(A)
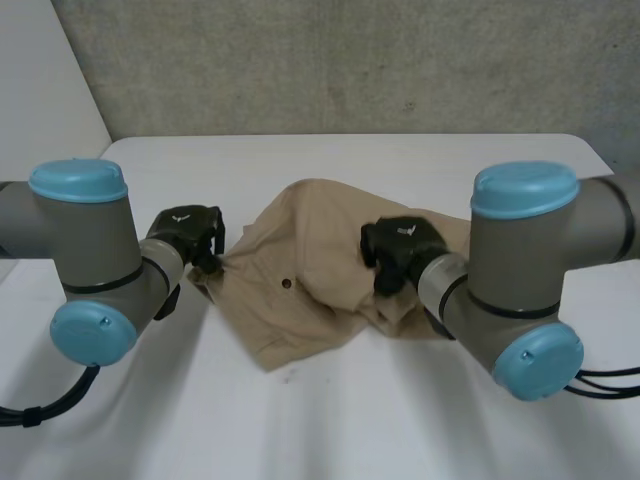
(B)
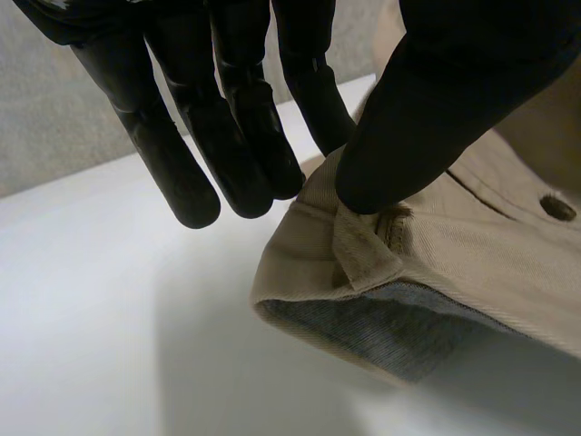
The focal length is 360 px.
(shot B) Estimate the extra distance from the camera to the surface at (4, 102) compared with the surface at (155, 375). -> ~0.265 meters.
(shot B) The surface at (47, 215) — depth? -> ~0.452 meters.
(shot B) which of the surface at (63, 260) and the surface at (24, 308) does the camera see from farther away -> The surface at (63, 260).
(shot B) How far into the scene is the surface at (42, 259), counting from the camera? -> ~0.363 meters.
